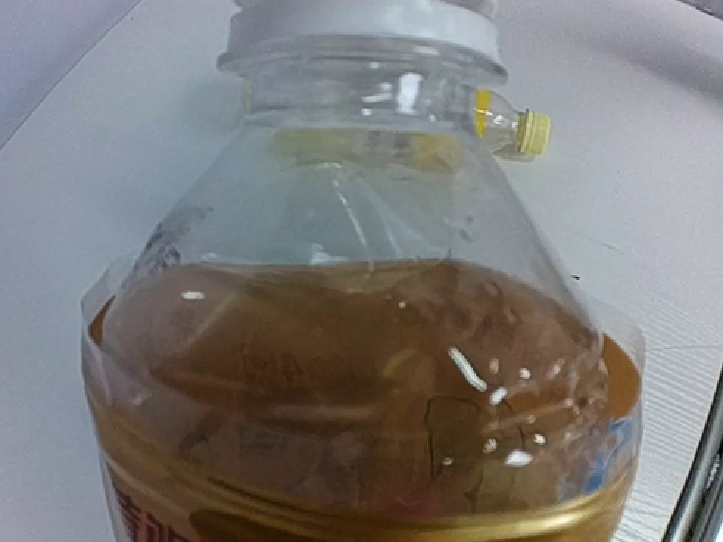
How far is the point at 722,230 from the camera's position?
30.0cm

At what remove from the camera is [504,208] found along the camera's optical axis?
1.078ft

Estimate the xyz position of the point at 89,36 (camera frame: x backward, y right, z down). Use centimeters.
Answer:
(-53.4, -34.8, -30.7)

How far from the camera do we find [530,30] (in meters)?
0.409

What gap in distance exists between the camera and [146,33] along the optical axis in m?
0.505

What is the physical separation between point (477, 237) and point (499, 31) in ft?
0.749

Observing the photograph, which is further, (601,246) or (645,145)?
(645,145)

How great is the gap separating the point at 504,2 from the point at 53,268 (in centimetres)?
48.5

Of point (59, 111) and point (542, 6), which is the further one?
point (59, 111)

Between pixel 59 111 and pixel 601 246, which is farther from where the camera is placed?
pixel 59 111

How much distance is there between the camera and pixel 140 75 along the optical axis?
466mm

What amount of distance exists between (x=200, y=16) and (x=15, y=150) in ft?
0.850

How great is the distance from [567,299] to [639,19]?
0.322 m

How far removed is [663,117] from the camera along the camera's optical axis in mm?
348

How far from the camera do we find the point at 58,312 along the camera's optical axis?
35.0 centimetres

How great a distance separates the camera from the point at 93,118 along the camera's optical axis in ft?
1.473

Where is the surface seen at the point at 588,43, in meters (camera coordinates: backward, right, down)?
(-0.394, 0.208, -0.206)

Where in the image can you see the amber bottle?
(364, 420)
